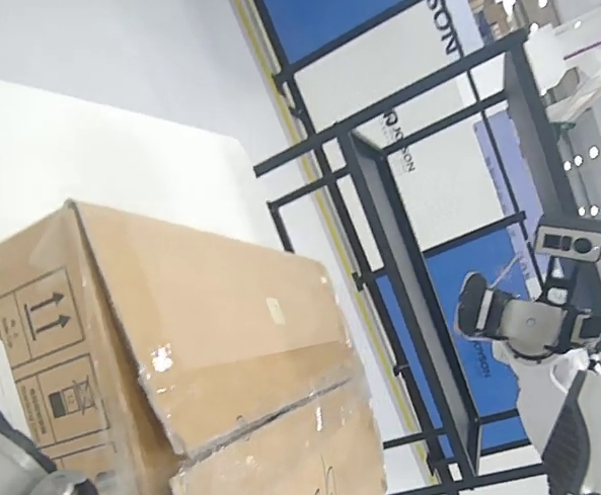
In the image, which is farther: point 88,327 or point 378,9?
point 378,9

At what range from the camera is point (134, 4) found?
2.108 meters

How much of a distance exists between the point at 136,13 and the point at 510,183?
6.544ft

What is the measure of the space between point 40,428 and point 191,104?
2139mm

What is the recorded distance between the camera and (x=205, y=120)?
89.03 inches

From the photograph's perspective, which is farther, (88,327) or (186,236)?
(186,236)

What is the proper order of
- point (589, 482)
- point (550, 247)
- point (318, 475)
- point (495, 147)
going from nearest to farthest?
1. point (589, 482)
2. point (318, 475)
3. point (550, 247)
4. point (495, 147)

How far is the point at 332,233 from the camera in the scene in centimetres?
322.4

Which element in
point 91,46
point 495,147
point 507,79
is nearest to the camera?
point 507,79

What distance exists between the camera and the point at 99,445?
187 mm

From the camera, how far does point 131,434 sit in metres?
0.185

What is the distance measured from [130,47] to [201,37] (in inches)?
25.82

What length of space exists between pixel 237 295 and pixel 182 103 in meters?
1.991

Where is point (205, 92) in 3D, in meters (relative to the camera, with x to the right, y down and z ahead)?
(-0.418, -0.673, 2.365)

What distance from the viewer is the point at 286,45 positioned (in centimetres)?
327.9

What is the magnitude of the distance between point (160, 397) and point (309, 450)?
0.480 feet

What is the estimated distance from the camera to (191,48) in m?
2.415

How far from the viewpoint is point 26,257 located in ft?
0.699

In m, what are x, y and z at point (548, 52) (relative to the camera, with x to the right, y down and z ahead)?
(2.184, -1.717, 4.481)

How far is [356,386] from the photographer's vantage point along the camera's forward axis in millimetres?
442

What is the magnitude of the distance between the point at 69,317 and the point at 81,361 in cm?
1.9

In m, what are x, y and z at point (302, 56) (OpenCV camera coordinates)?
(0.020, -1.146, 3.248)

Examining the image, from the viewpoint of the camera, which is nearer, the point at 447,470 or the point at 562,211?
the point at 562,211
